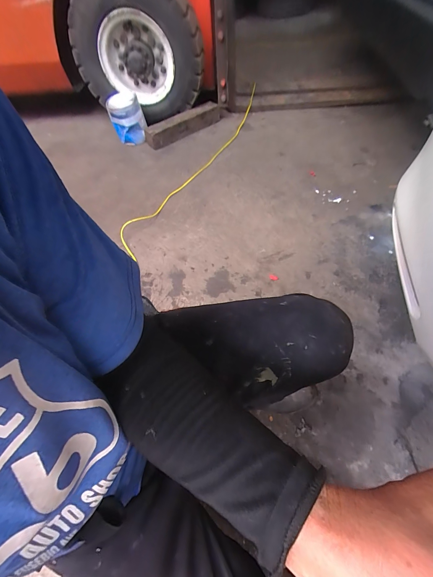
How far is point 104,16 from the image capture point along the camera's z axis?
1.231m

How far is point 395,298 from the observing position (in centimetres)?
82.3

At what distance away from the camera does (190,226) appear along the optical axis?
106.2 centimetres

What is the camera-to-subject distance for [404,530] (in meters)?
0.125

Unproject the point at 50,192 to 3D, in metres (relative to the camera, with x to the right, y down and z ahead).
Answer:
(-0.103, -0.060, 0.165)

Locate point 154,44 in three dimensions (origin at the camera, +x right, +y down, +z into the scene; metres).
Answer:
(-0.297, -1.169, 1.266)

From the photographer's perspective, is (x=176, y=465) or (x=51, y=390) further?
(x=176, y=465)

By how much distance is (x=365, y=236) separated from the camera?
3.237ft

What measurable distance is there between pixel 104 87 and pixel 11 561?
1751 mm

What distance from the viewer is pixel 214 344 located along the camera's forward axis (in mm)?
348

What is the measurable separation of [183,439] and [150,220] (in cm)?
101.2

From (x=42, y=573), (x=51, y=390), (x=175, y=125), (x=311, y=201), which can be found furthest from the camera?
(x=175, y=125)

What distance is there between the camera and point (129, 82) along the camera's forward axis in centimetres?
137.8

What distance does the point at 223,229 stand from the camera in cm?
105.0

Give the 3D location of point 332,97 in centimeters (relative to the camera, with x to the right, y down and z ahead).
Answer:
(70.1, -115.3, 160.1)

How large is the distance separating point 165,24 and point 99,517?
164.2 cm

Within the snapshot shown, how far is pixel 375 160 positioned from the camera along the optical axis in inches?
49.60

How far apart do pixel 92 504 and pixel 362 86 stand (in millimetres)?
2229

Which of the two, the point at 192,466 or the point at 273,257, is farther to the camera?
the point at 273,257

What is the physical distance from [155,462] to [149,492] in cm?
21.5

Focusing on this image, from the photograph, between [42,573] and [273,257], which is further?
[273,257]

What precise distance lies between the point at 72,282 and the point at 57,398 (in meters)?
0.075

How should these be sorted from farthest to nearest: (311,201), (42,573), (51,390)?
(311,201), (42,573), (51,390)
